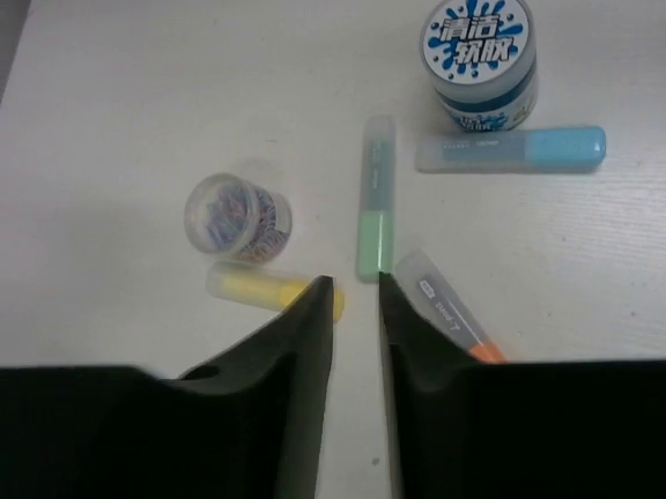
[request] How far is the green marker near (378, 157) to the yellow marker near (232, 282)? Measure in centimeters.
[reply] I'd say 15.0cm.
[request] how wide would u say the green marker near (378, 157) is
Measure in centimeters.
[reply] I'd put it at 2.3cm.
[request] Range to the yellow marker near (232, 282)? Measure in centimeters.
[reply] Somewhere near 35.7cm.
[request] In the real world, how long is the green marker near (378, 157)? Measure in centimeters.
[reply] My estimate is 12.1cm.
[request] What distance is the green marker near (378, 157) from the camera at? Measure in centimeters.
[reply] Roughly 32.3cm.
